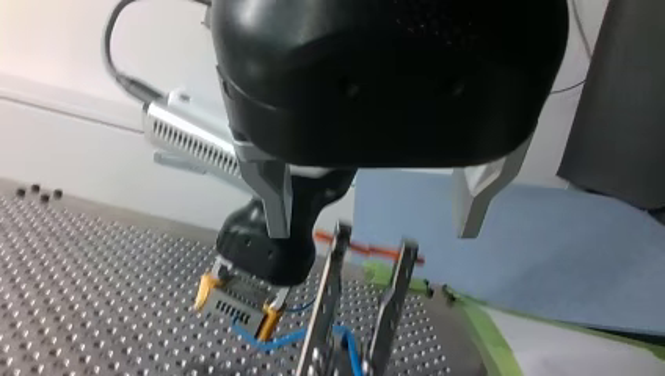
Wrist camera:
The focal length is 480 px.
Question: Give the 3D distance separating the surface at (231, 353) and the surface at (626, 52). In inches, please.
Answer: 45in

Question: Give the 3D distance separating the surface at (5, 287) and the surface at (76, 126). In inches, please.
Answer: 31in

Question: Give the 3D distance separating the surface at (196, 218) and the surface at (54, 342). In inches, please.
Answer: 31in

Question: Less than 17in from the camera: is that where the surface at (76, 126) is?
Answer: no

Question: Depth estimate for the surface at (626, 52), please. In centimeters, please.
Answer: 110cm

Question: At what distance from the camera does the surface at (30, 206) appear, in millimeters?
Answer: 562mm

